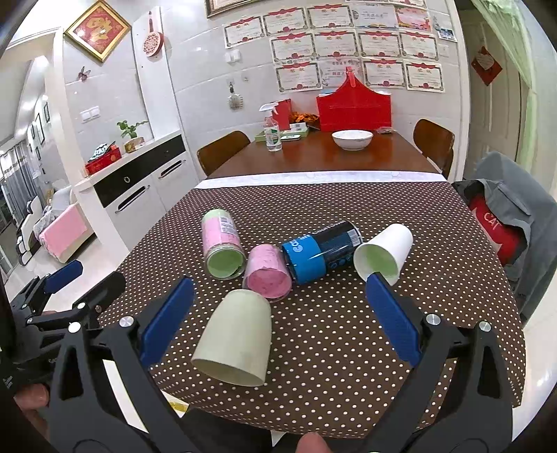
Would it be wrong to say the part of the white cabinet near (139,195) is in the right half of the picture?
yes
After a 90-degree clockwise rotation of the image, is the pink-green jar positioned below or above the blue can-like cup near (320,253)?
above
Always grabbing the leftmost remaining item in view, which of the blue can-like cup near (320,253) or the pink-green jar gets picked second?
the blue can-like cup
When painting this scene from back to front, would the pink-green jar be painted after the pale green cup near (235,338)?
no
Where would you grab the white cabinet near (139,195), its left or right side, to pull it in toward the middle of the image?
right
